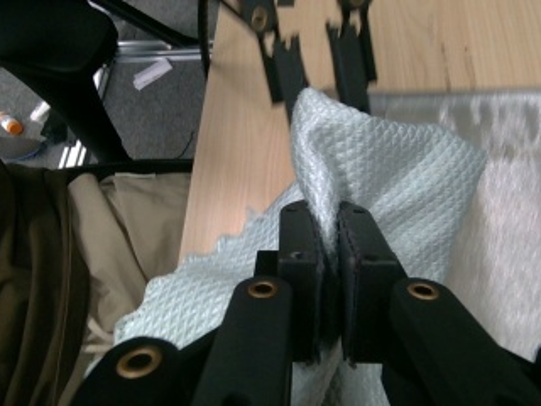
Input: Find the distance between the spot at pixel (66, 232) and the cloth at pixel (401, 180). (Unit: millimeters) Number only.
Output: 375
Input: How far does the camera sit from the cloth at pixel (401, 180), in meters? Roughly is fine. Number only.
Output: 0.15
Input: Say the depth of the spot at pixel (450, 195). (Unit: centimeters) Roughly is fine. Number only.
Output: 15
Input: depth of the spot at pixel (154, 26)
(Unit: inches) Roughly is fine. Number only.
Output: 48
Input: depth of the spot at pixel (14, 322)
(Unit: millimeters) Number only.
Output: 342
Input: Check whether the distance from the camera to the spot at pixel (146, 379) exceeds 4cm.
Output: yes
